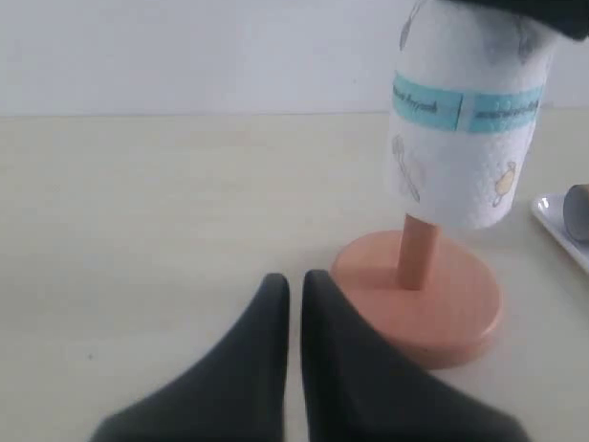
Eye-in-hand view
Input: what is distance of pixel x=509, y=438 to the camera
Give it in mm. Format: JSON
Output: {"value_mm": 53}
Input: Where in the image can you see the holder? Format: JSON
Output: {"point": [441, 314]}
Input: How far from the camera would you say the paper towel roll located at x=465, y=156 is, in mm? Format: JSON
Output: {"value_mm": 239}
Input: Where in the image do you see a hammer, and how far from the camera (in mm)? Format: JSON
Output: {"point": null, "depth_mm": null}
